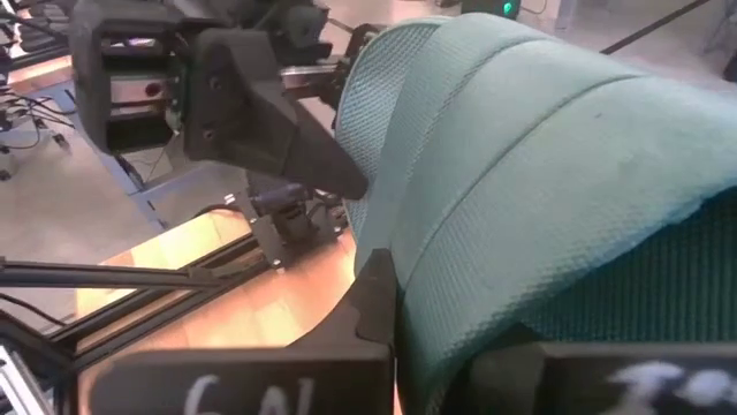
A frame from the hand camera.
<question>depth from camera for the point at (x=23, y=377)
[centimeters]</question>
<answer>Roughly 41.1 cm</answer>
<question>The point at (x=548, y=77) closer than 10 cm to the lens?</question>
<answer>Yes</answer>
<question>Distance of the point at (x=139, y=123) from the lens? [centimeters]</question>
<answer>Roughly 16.0 cm</answer>
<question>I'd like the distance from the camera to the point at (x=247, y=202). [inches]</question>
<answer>Roughly 25.4 in</answer>
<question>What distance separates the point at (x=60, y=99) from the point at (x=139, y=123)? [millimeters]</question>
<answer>Roughly 1609 mm</answer>
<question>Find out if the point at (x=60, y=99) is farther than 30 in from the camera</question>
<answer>Yes</answer>
